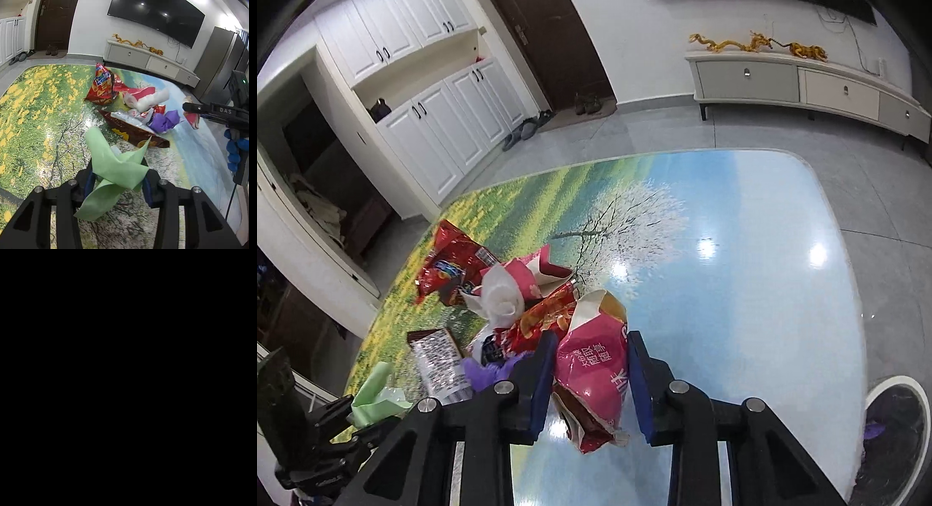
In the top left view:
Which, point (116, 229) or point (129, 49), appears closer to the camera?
point (116, 229)

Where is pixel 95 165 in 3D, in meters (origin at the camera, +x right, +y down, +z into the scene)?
(-0.024, 0.034, 0.090)

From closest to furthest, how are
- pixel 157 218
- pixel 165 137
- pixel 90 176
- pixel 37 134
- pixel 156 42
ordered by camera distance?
pixel 90 176, pixel 157 218, pixel 37 134, pixel 165 137, pixel 156 42

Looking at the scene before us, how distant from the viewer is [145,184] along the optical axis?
82 mm

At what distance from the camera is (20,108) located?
156mm

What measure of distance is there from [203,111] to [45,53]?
259.0 cm

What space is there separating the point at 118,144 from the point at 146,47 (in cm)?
191.7

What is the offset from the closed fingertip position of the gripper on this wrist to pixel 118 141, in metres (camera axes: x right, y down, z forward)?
(-0.002, -0.014, 0.048)

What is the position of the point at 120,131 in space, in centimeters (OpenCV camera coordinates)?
(-0.5, 1.1, 17.4)

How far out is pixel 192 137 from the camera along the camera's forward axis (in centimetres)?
24.5

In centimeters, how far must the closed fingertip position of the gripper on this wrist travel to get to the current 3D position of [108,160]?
4.0

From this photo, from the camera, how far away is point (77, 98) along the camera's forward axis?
0.217m

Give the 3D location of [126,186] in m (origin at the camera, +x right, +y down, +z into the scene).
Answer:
(0.002, 0.049, 0.083)

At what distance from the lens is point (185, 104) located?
0.702ft

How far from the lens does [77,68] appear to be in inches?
12.14

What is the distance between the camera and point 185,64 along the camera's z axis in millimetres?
1913

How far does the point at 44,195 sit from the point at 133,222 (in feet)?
0.341

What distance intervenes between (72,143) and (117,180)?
9.7cm

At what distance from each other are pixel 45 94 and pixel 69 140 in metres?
0.129

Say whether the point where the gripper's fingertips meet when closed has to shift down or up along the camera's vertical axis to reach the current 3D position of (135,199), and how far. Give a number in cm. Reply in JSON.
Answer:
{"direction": "down", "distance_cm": 5.3}

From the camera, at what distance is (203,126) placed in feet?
1.007

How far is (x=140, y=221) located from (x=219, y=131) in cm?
206.8

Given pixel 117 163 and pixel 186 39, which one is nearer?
pixel 117 163

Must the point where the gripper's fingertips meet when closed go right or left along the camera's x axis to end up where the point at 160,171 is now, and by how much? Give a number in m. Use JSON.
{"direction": "right", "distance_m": 0.063}

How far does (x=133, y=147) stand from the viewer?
0.178m

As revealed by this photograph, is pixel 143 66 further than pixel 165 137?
Yes

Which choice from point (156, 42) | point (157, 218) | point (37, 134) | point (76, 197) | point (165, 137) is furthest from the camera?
point (156, 42)
